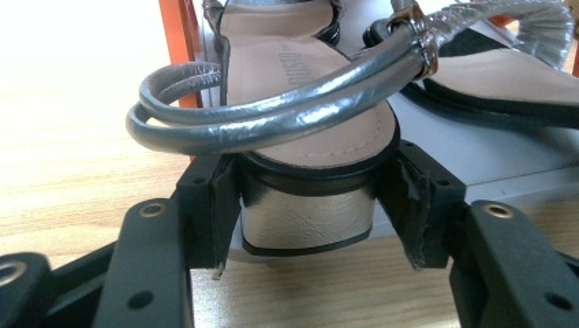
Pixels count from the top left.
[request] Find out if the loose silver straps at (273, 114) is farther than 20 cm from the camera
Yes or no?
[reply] No
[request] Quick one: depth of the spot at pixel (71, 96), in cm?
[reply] 17.8 cm
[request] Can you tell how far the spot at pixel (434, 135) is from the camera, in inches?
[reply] 6.3 in
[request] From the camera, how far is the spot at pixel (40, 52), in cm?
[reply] 20.4 cm
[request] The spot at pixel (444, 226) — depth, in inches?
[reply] 2.9 in
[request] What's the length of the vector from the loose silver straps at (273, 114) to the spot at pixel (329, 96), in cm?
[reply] 1.6 cm
